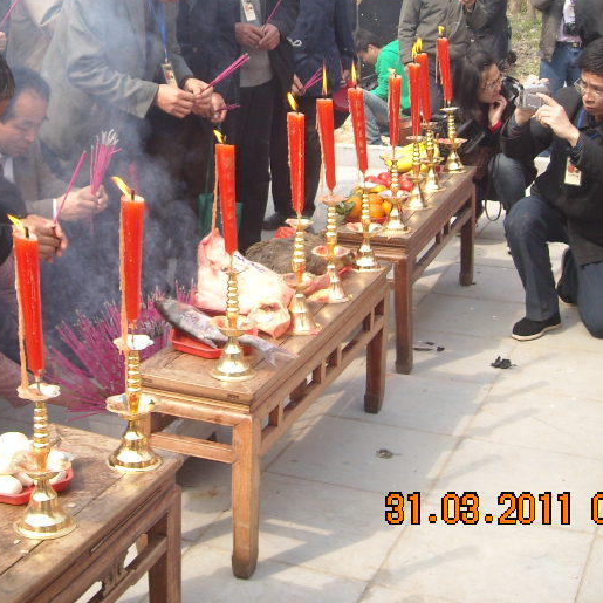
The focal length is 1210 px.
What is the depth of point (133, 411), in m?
2.451
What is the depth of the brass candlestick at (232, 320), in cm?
311.0
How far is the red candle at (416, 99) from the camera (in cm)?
460.2
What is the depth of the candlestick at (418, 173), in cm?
478.8
